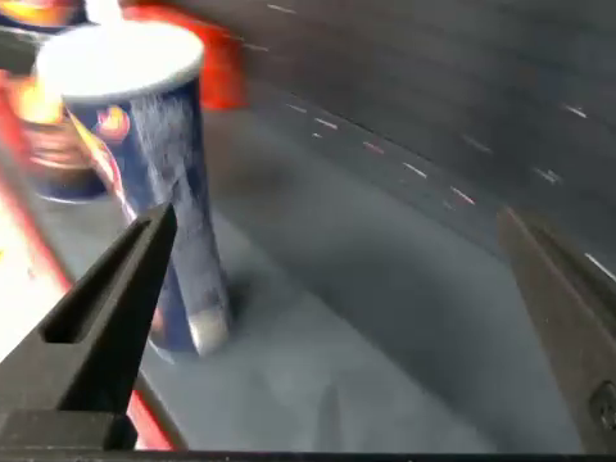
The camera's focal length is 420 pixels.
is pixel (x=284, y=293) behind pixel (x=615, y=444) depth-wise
Yes.
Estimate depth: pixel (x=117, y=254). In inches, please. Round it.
4 in.
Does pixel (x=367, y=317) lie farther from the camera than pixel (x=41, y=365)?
Yes.
